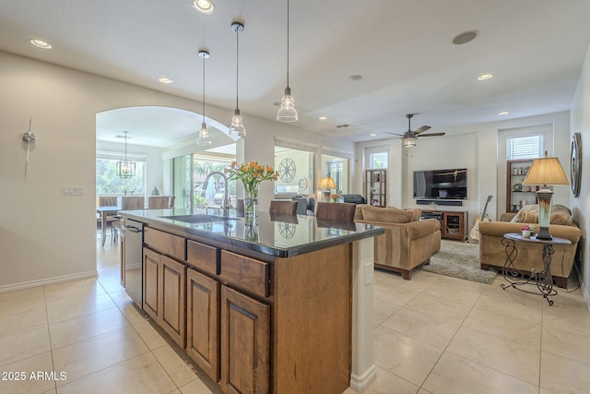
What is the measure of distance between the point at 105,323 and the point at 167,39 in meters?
2.75

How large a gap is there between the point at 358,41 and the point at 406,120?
3.50 metres

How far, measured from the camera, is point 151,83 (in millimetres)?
3799

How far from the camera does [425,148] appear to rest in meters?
7.03

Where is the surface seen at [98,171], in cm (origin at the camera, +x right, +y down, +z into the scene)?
(-566, -74, 753)

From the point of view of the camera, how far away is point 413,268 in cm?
346

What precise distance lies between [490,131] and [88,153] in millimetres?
7642

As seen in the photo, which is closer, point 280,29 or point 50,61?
point 280,29

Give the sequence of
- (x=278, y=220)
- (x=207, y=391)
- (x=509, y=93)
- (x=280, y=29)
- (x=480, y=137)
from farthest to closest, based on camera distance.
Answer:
(x=480, y=137) → (x=509, y=93) → (x=280, y=29) → (x=278, y=220) → (x=207, y=391)

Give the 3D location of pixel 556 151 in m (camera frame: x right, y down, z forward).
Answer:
(5.16, -0.89, 5.16)

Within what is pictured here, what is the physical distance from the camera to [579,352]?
6.09 feet

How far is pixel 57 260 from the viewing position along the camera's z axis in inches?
128

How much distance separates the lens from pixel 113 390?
1.49 meters

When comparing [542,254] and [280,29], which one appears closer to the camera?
[280,29]

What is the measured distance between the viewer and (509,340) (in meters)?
2.01

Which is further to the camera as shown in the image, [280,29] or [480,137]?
[480,137]

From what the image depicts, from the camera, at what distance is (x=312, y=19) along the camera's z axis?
2375mm

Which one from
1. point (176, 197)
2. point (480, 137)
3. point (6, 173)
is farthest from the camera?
point (176, 197)

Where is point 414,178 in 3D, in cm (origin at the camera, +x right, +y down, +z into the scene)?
(322, -50, 705)

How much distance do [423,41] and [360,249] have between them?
8.08 feet

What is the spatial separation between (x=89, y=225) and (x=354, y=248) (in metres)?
3.68

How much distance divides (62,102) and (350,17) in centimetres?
357

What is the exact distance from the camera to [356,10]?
2262 millimetres
